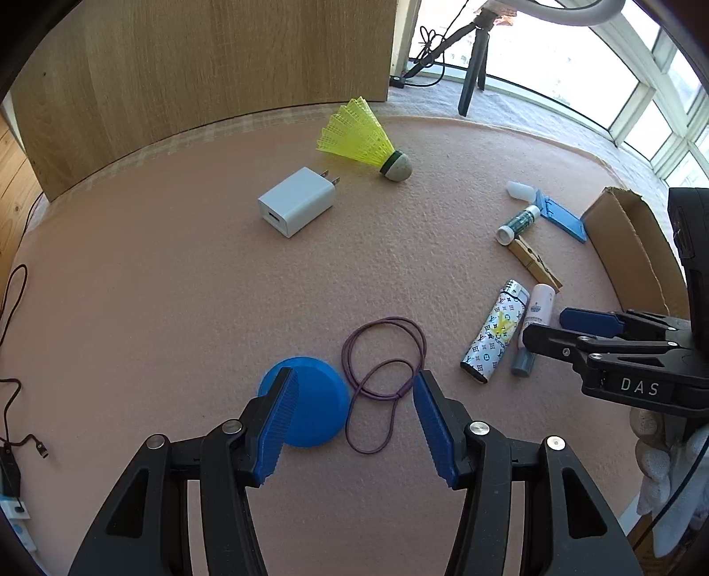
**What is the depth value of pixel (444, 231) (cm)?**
20.5 cm

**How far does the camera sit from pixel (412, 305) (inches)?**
7.0 in

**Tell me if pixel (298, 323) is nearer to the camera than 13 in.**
yes

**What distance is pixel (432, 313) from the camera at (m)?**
0.176 m

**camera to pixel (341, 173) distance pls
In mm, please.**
221 mm

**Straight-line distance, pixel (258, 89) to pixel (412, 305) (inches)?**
12.0 in

